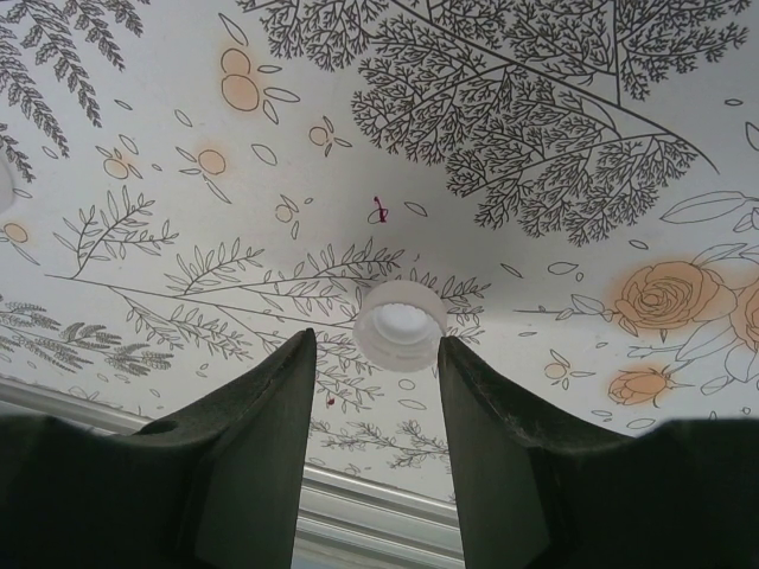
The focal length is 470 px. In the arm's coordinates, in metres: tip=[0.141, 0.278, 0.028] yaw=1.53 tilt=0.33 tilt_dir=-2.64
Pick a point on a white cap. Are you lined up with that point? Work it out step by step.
White cap: at (401, 324)
Going straight down, the gripper lands at: (380, 327)
Offset right in the picture: about 0.007 m
Offset up in the picture: about 0.001 m
Picture right, in the arm's axes = (cos(yaw), sin(yaw)) = (cos(1.53), sin(1.53)) = (0.041, 0.999)
Picture up, in the arm's axes = (-sin(yaw), cos(yaw)) = (-0.999, 0.041)
Move = offset right * picture right + offset up * picture up = 0.007 * (0.041, 0.999) + 0.001 * (-0.999, 0.041) = (-0.001, 0.007) m
Goal = tip + move = (0.141, 0.278) + (-0.001, 0.007) = (0.140, 0.285) m
Length of the move = sqrt((-0.001)^2 + 0.007^2) = 0.007 m
Lined up (within 0.02 m)? 0.007 < 0.02, so yes
